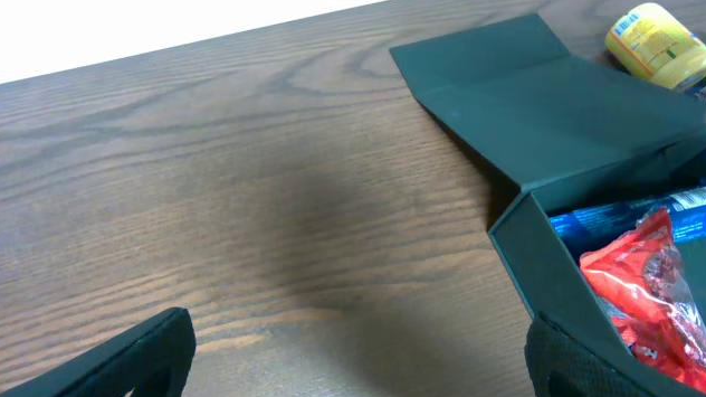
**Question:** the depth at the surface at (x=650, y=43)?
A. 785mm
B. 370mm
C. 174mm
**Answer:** B

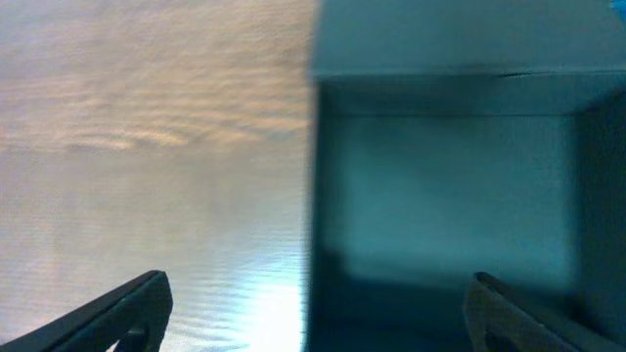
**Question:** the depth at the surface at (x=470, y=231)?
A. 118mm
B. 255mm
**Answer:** B

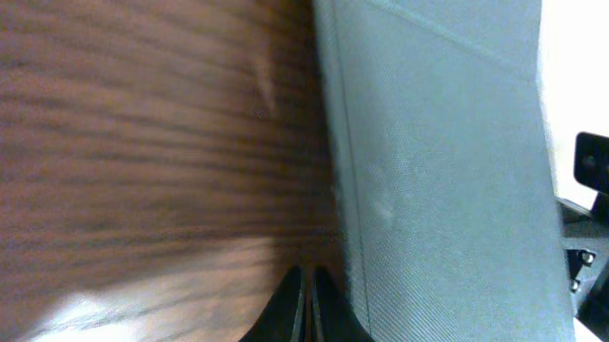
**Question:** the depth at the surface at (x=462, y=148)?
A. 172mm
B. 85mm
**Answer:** A

